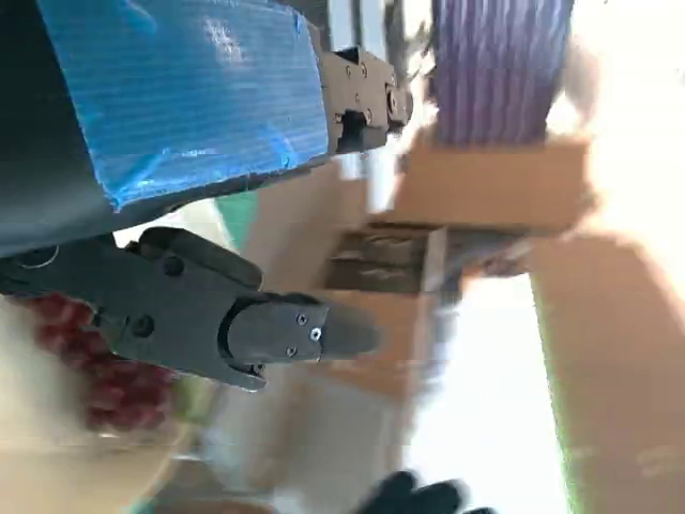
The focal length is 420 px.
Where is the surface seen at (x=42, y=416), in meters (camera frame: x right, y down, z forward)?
(-0.185, 0.097, 0.257)

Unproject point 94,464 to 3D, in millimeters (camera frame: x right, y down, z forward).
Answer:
(-164, 136, 276)

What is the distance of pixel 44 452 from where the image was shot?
0.250m

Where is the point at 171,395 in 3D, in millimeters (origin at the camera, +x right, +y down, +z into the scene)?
(-121, 97, 298)

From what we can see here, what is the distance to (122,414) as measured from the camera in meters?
0.274

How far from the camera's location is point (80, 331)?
256 millimetres

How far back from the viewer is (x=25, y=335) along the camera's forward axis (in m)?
0.245

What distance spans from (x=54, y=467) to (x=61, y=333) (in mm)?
81

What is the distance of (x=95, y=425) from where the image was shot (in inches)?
11.14

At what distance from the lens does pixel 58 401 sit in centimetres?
26.6

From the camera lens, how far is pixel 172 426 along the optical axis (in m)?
0.323

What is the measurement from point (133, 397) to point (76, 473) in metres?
0.053

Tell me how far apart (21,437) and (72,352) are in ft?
0.167

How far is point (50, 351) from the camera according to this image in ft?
0.840

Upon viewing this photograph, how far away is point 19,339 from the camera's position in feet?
0.793
